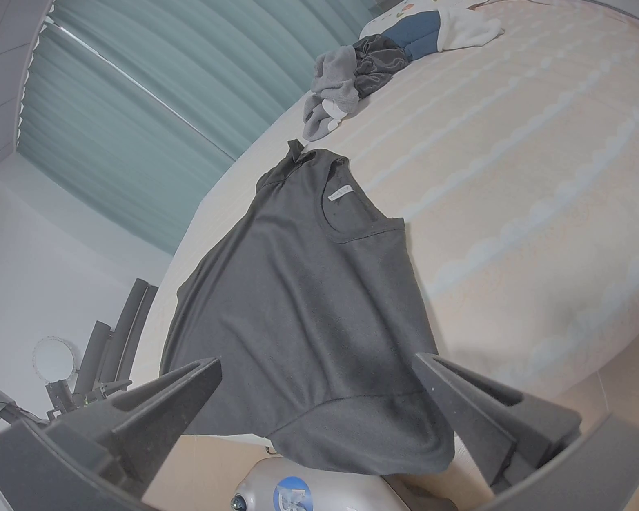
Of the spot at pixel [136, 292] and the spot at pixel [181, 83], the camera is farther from the spot at pixel [136, 292].
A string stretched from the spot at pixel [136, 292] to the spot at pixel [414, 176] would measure 108.5 inches.
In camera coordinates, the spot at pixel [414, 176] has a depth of 8.0 inches.
